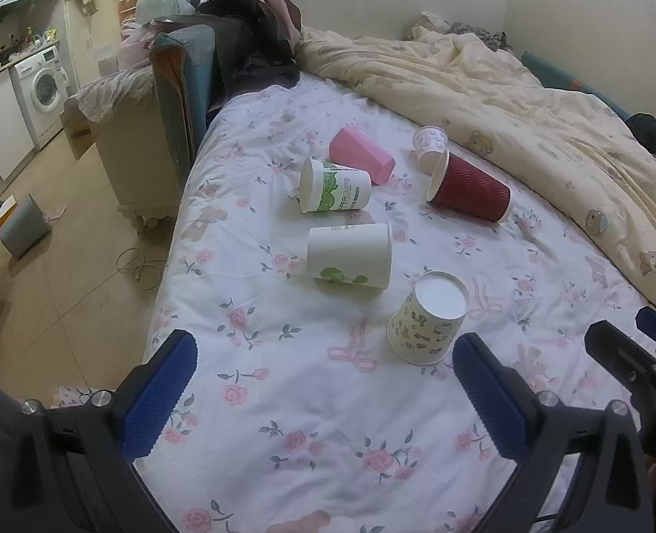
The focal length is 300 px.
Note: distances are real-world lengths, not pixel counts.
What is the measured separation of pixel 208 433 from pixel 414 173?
1.607ft

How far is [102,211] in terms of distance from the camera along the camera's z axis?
103.9 cm

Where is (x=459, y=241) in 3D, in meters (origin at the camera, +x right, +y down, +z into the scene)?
(0.187, -0.034, 0.398)

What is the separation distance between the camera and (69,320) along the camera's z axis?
73.1cm

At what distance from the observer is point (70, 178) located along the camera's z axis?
1.189 metres

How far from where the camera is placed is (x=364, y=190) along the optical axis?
38.3cm

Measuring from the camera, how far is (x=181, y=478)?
6.52 inches

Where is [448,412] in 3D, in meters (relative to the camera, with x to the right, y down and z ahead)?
(0.112, 0.138, 0.243)

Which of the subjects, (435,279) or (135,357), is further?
(135,357)

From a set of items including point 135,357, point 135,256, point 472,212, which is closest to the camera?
point 472,212

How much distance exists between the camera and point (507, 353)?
286mm

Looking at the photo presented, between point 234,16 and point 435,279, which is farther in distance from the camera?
point 234,16

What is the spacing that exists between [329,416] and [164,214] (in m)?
0.946

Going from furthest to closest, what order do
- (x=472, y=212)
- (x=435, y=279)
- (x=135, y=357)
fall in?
1. (x=135, y=357)
2. (x=472, y=212)
3. (x=435, y=279)

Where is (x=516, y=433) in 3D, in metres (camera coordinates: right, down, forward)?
(0.051, 0.046, 0.061)

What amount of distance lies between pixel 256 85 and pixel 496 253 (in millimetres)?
707

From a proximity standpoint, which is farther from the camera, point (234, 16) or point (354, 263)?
point (234, 16)

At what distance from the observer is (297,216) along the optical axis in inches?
15.57

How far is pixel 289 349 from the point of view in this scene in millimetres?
276

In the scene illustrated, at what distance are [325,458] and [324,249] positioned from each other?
0.634 ft

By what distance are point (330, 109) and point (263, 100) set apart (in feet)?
0.519

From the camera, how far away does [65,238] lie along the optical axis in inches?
36.71

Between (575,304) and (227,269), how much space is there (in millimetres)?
473
